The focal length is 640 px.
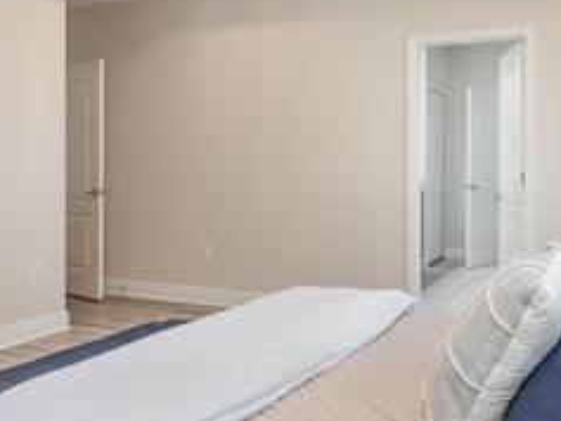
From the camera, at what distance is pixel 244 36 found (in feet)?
16.5

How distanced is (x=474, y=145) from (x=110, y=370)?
5928mm

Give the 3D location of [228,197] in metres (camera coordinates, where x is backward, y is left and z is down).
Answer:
(-5.21, 0.38, -0.12)

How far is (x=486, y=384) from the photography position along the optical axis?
1317 millimetres

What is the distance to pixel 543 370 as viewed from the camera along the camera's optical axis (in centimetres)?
124

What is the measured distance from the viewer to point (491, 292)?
4.54ft

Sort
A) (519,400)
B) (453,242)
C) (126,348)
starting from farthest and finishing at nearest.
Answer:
(453,242)
(126,348)
(519,400)

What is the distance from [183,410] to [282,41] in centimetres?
375

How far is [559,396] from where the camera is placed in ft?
3.72

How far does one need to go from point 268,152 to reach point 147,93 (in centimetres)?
125

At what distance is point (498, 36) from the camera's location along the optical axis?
406 cm

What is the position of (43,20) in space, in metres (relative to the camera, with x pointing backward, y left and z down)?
(-4.32, 1.50, -1.25)

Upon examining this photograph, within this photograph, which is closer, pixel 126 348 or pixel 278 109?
pixel 126 348

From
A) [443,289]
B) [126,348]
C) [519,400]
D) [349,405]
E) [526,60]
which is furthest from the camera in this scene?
[443,289]

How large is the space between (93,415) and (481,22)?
3540mm

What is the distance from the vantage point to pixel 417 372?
1.92 metres

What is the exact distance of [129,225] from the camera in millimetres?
5760

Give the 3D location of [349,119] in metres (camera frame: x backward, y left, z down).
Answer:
(-4.64, -0.52, -0.67)

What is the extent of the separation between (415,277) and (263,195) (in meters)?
1.34

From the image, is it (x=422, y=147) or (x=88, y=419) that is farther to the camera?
(x=422, y=147)

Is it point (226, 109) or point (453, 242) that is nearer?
point (226, 109)

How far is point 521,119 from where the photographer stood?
4.12m

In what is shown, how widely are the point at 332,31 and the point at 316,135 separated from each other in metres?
0.78
